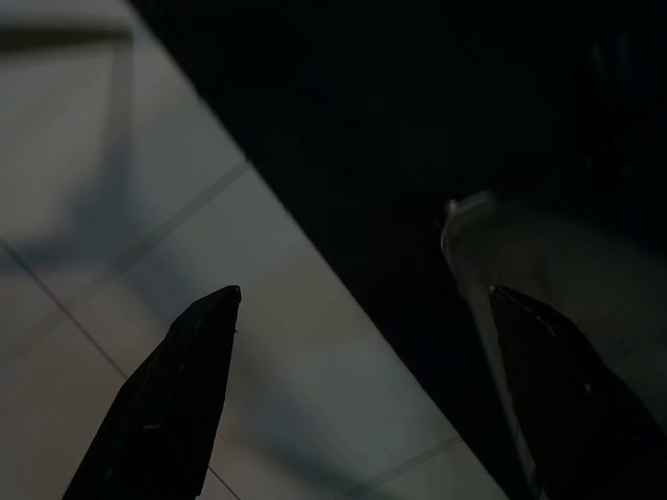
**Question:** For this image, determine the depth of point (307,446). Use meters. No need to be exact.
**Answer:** 0.76 meters

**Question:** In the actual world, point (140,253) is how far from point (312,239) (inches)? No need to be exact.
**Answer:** 10 inches

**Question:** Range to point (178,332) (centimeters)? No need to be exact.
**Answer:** 9 centimeters

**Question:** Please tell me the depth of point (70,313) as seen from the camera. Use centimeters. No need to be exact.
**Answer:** 67 centimeters

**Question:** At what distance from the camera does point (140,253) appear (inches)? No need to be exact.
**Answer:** 24 inches

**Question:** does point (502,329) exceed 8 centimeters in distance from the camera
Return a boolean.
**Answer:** true

